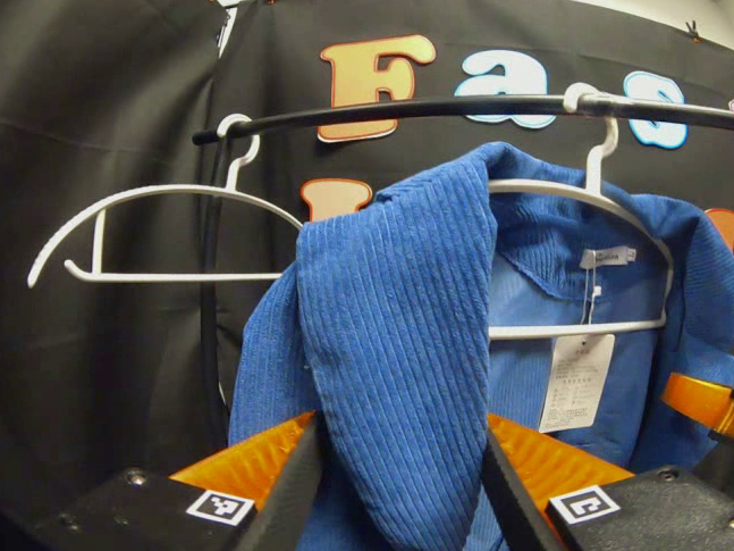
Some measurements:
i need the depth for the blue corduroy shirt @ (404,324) Maybe 128 mm.
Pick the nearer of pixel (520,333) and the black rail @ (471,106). I'd say pixel (520,333).
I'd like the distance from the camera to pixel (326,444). Close to 131 mm.
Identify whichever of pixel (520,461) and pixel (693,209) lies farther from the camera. My answer is pixel (693,209).
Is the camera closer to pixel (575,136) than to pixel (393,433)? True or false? False.
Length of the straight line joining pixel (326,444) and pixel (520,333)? I'd say 135 mm.
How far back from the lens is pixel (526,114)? 222 mm from the camera.
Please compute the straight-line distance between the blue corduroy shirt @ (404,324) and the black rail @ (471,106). 205 mm or so.
